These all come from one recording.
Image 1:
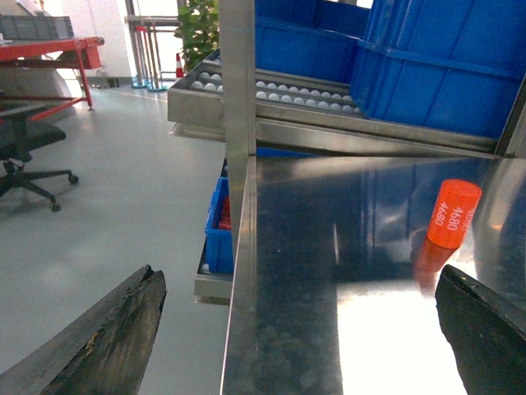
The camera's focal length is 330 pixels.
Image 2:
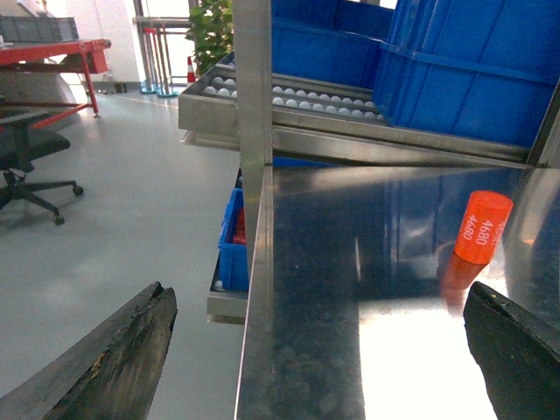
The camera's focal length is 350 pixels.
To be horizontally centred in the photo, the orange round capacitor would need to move left.
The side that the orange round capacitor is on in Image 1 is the right.
